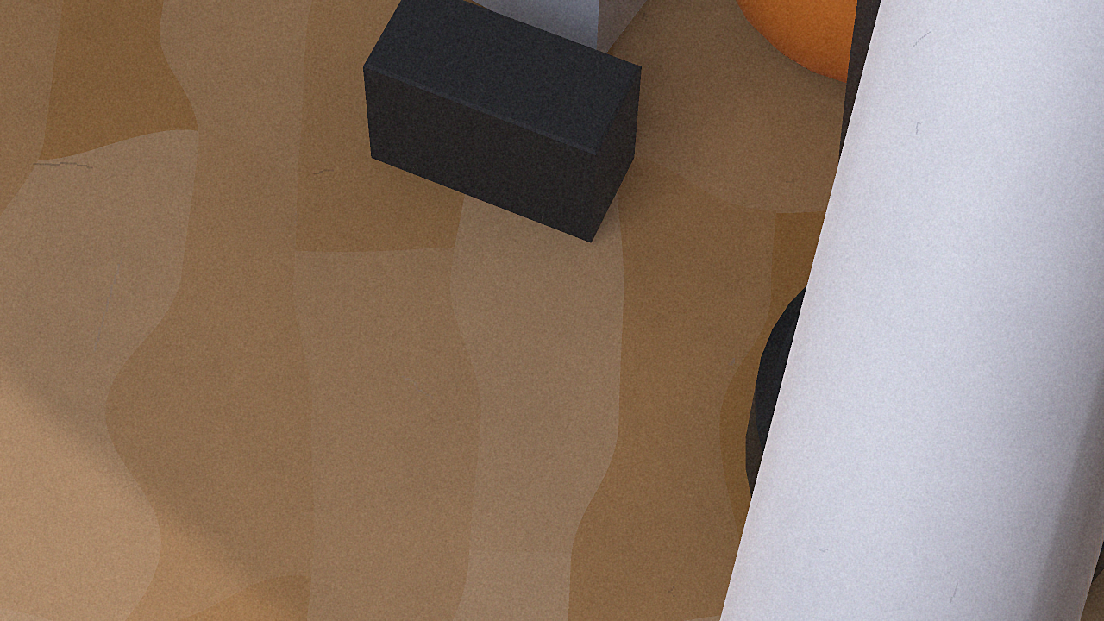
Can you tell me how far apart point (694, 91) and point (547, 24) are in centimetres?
4.2

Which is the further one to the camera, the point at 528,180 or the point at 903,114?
the point at 528,180

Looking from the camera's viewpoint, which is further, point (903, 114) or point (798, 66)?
point (798, 66)

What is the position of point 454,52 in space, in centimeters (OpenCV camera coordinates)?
(-2.3, -6.2, 60.4)

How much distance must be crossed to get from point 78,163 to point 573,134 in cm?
13.3

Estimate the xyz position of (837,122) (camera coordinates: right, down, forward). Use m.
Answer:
(0.074, -0.048, 0.647)

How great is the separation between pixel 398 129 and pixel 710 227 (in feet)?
0.269

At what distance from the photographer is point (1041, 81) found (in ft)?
1.150

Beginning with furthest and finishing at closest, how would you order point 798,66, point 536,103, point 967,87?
point 798,66
point 536,103
point 967,87

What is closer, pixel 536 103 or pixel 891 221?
pixel 891 221

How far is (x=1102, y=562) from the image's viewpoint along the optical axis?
572 millimetres

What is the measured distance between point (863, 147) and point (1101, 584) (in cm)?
24.8

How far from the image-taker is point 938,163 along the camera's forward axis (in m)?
0.358

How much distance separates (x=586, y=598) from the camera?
0.584 metres

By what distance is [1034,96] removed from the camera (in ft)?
1.152

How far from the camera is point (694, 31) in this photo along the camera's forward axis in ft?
2.166

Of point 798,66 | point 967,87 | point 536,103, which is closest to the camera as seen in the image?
point 967,87

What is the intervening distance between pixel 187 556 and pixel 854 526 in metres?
0.255

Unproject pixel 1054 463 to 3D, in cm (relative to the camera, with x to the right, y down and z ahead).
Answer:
(7.3, 2.2, 36.4)

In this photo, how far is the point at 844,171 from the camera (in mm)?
378

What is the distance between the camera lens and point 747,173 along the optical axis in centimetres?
64.0

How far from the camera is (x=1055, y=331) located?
0.358 meters

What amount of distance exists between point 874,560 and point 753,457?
8.42 inches
